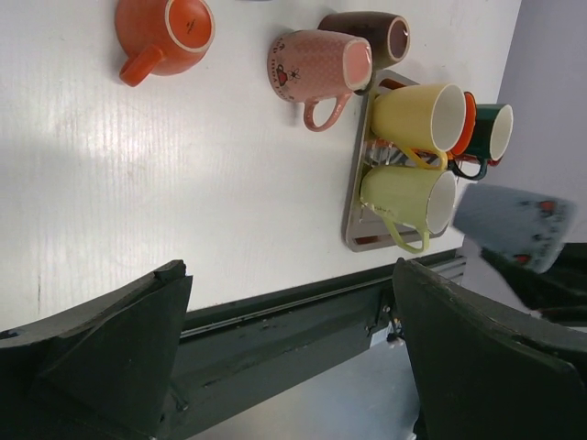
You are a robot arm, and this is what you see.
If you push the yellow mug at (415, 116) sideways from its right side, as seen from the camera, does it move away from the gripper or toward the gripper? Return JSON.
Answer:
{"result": "toward the gripper"}
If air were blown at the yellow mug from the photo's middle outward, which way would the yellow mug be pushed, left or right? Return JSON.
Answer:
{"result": "right"}
